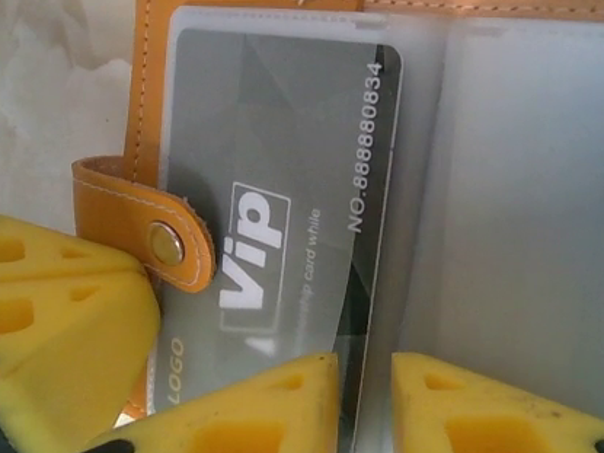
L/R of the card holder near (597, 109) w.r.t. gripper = right
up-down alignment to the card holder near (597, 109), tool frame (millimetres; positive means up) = 45
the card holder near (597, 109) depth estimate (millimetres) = 78
